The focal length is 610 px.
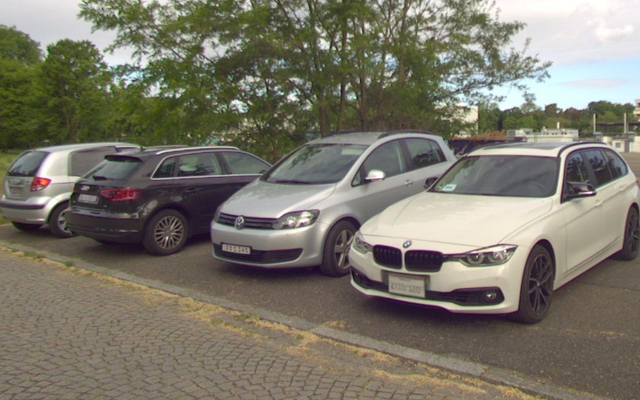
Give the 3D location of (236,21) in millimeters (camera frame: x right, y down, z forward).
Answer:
(-1962, -4119, 14453)

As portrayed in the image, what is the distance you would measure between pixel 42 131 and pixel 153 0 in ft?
178

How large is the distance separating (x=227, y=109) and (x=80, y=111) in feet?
168

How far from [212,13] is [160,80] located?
290cm

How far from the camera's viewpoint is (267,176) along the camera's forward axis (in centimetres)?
821

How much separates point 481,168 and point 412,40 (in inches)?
340

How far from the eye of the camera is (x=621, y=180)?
267 inches

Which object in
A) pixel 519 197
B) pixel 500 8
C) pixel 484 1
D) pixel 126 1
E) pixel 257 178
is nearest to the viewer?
pixel 519 197

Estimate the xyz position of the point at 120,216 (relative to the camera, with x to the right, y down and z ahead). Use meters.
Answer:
(-2.57, 0.19, 8.41)

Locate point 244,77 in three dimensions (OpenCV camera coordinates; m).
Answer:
(-2.01, -3.23, 16.62)

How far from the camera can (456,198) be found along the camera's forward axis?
5.66 metres

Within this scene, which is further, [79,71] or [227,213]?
[79,71]

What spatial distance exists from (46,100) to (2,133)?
14.9 m

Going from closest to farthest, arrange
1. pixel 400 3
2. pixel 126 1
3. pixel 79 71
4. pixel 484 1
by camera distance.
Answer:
pixel 126 1, pixel 400 3, pixel 484 1, pixel 79 71

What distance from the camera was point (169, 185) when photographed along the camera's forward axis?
8.69 meters

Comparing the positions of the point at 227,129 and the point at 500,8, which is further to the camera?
the point at 500,8

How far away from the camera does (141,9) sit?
1461cm

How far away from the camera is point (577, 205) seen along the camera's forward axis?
18.5ft

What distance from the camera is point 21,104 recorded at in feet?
228

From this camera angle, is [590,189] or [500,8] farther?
[500,8]

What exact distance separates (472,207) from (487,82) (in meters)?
14.8

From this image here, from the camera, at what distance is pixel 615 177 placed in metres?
6.59

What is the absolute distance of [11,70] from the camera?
7260 centimetres
